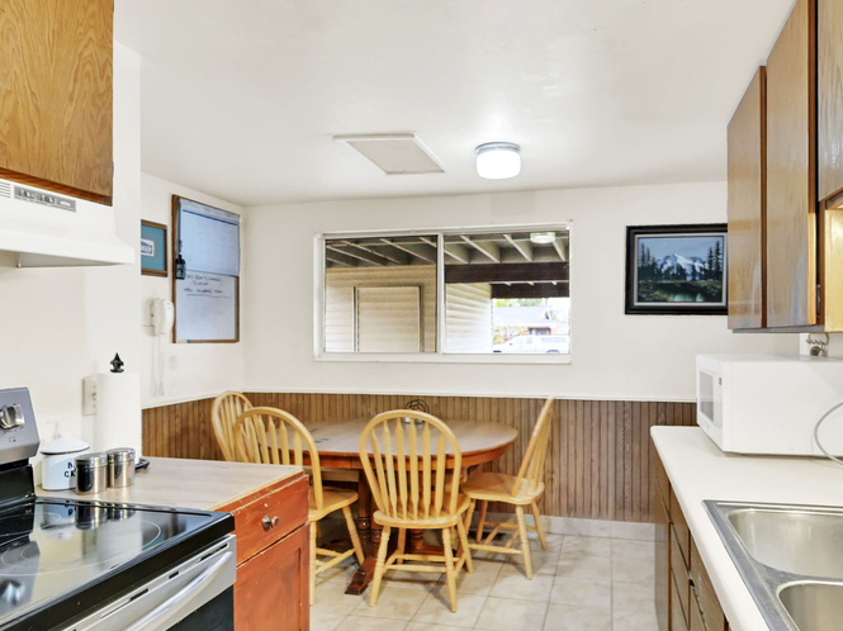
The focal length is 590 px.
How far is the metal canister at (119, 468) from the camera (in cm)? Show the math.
Endpoints: (121, 447), (121, 488)
True size ~ 11.1 cm
Size in the image = 488 - 447 = 41 px
Depth = focal length * true size / size in the image = 590 * 11.1 / 41 = 159.7 cm
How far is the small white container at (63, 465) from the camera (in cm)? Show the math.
Endpoints: (60, 432), (60, 491)
True size ~ 15.8 cm
Size in the image = 491 - 432 = 59 px
Depth = focal length * true size / size in the image = 590 * 15.8 / 59 = 158.0 cm
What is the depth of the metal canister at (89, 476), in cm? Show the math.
Endpoints: (91, 452), (91, 494)
True size ~ 10.9 cm
Size in the image = 494 - 452 = 42 px
Depth = focal length * true size / size in the image = 590 * 10.9 / 42 = 153.1 cm
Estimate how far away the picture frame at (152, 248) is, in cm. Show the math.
Endpoints: (154, 221), (155, 276)
True size ~ 31.7 cm
Size in the image = sqrt((155 - 154)**2 + (276 - 221)**2) = 55 px
Depth = focal length * true size / size in the image = 590 * 31.7 / 55 = 340.1 cm
